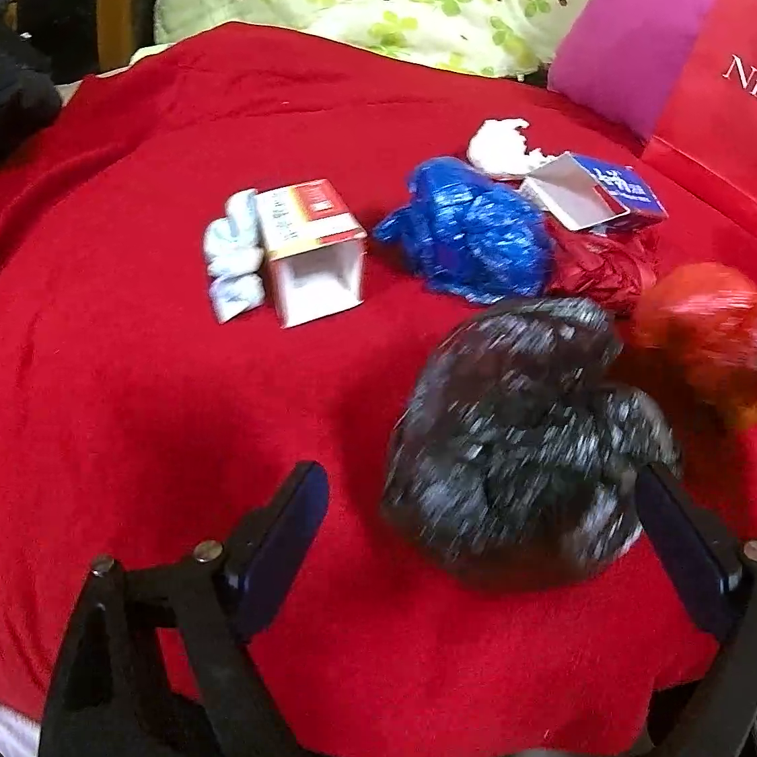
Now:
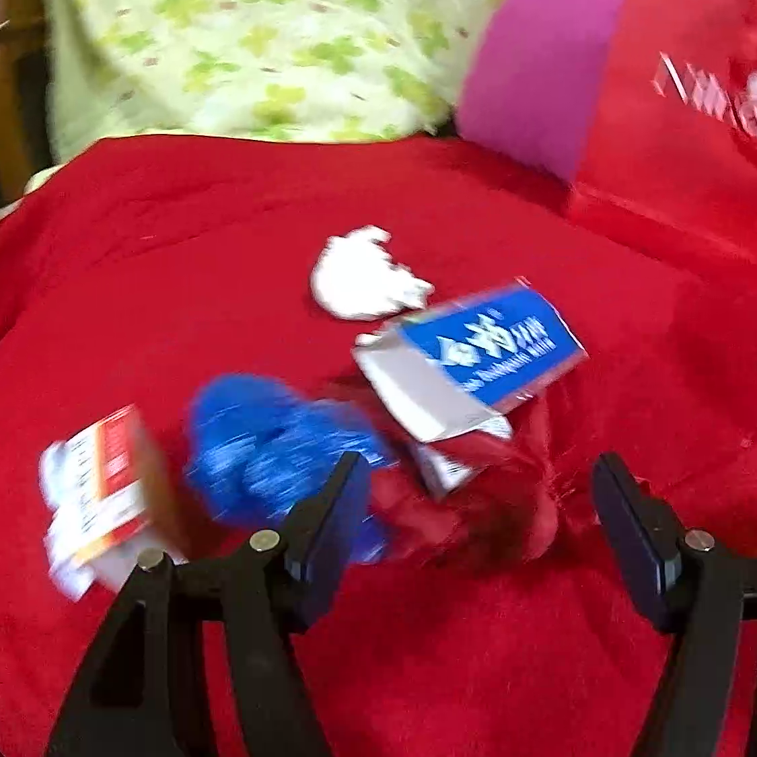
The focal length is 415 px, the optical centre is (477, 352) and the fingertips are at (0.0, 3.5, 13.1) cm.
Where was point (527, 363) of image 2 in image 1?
[638, 201]
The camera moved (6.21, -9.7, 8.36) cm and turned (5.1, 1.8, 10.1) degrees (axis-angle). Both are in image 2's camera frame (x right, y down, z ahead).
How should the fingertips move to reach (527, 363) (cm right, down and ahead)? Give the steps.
Same point in image 1: (638, 201)
Lens distortion: too large to triangulate
Depth by eye ≈ 17.0 cm
Right of the camera = (x - centre x) * depth / focal length = (527 - 477) * 17.0 / 415 = 2.0 cm
Down from the camera = (y - centre y) * depth / focal length = (363 - 352) * 17.0 / 415 = 0.5 cm
From the fingertips = (right, down, depth) - fingertips = (2.0, 0.5, 17.0) - (0.0, 3.5, 13.1) = (2.0, -3.0, 3.9) cm
Would closing now pinch that exact spot? no
